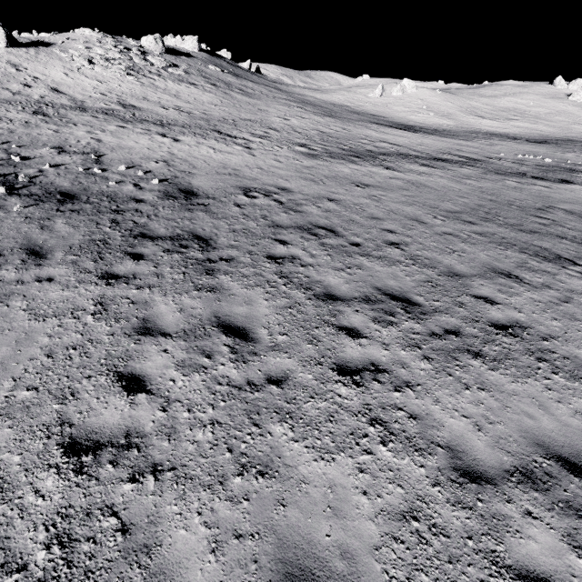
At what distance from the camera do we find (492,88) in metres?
79.6

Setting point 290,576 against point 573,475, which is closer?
point 290,576

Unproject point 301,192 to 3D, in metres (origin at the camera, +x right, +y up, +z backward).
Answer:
(0.47, 4.47, -13.18)

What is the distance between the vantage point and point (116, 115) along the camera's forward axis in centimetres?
2223

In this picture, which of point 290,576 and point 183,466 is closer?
point 290,576

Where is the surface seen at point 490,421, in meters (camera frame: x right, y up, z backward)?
(3.25, -2.12, -4.73)

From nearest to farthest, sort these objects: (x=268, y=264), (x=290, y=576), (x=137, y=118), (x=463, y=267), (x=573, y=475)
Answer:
(x=290, y=576) → (x=573, y=475) → (x=268, y=264) → (x=463, y=267) → (x=137, y=118)

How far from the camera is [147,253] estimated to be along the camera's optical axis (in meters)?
7.86

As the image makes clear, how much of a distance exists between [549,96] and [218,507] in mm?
108581

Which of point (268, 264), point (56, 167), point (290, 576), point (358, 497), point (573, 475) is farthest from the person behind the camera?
point (56, 167)

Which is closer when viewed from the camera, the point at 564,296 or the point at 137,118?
the point at 564,296

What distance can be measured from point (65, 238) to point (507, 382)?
1106 centimetres

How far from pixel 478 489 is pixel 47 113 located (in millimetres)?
29387

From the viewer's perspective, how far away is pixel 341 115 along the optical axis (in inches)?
1496

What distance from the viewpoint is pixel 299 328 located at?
607 centimetres

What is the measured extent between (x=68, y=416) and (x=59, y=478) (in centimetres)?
86

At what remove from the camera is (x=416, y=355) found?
5770mm

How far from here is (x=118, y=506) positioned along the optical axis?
3.40 metres

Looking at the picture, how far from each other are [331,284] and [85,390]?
5.46 metres

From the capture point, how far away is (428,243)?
32.8 feet

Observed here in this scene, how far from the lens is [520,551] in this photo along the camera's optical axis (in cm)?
340

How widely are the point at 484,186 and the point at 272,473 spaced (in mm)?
19166

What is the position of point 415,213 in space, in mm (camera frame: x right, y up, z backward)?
(5239, 3281, -12281)
